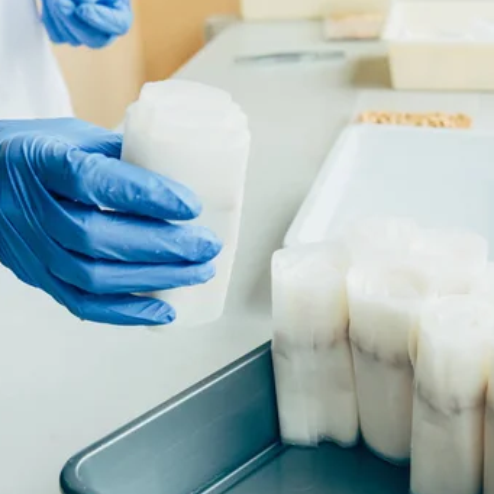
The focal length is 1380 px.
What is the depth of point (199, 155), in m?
0.796
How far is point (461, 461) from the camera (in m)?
0.808
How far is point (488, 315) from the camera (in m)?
0.798
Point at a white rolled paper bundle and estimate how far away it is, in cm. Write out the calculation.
Position in the image: (199, 164)
Edges: (178, 80), (219, 315)
Size in pixels = √((219 − 178)² + (315 − 80)²) = 239 px
Real size ≈ 13.9 cm
Depth = focal length × real size / size in pixels = 1380 × 13.9 / 239 = 80.3 cm
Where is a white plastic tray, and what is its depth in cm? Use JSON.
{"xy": [441, 186], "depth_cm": 124.7}
